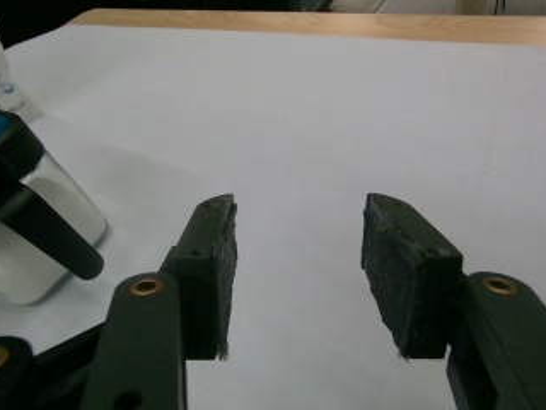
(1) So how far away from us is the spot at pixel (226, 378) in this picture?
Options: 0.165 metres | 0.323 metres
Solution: 0.165 metres
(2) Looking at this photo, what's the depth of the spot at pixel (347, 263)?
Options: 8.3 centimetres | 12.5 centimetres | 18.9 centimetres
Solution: 18.9 centimetres
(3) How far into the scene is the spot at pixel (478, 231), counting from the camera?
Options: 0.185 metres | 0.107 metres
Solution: 0.185 metres
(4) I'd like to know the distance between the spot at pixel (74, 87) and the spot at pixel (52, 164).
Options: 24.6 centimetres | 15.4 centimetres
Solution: 24.6 centimetres
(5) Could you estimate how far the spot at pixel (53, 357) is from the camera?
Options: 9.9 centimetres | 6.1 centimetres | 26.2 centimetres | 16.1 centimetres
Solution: 6.1 centimetres
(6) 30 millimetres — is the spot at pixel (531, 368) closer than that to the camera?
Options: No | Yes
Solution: No
